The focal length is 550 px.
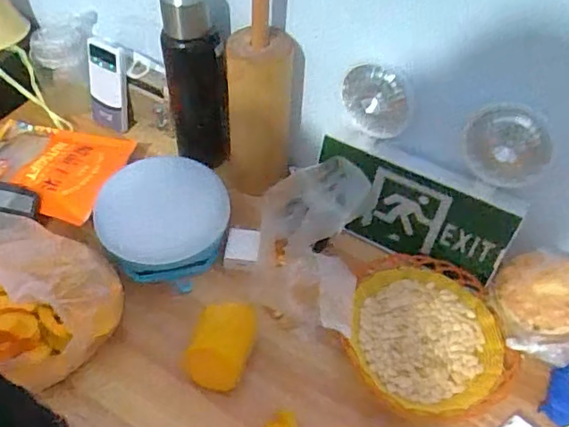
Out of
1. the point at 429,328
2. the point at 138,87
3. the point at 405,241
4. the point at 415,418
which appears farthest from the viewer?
the point at 138,87

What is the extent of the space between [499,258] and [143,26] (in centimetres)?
64.6

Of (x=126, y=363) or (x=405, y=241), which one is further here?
(x=405, y=241)

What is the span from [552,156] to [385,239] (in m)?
0.24

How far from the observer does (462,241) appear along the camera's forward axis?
717 millimetres

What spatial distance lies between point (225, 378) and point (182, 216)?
224 millimetres

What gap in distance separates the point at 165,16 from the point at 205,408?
48.6cm

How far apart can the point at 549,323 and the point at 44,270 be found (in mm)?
536

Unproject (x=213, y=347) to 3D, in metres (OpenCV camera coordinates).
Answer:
(-0.087, 0.166, 0.679)

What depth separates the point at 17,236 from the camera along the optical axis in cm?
63.4

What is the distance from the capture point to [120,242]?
0.73 metres

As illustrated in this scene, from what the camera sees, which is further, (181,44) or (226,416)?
(181,44)

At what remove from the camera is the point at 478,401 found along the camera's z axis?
64.5cm

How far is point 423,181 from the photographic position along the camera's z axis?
2.312 feet

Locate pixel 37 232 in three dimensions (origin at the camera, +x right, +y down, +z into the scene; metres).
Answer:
(-0.298, 0.023, 0.653)

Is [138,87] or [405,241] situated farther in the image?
[138,87]

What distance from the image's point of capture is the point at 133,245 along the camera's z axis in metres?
0.73

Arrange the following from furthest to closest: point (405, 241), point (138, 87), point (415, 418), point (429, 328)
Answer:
point (138, 87) → point (405, 241) → point (429, 328) → point (415, 418)

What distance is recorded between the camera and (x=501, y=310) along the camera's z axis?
0.63 m

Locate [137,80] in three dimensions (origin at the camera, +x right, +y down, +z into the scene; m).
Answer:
(-0.236, -0.212, 0.874)

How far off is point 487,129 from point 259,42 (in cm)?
30.0

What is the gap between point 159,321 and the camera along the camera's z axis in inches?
27.71

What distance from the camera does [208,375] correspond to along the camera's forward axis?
658mm
